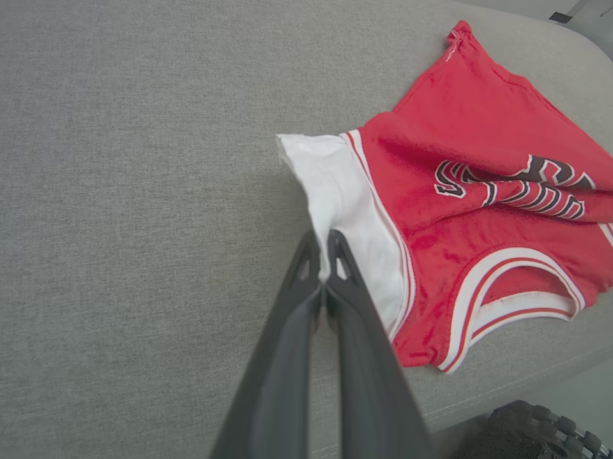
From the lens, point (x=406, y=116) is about 11.0 in away.
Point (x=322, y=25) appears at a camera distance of 12.3 in.
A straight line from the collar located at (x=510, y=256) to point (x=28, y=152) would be 14.5 in long.
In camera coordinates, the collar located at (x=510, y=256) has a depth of 10.1 in.
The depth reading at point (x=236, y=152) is 9.2 in.
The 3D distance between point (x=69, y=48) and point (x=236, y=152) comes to 6.2 in.
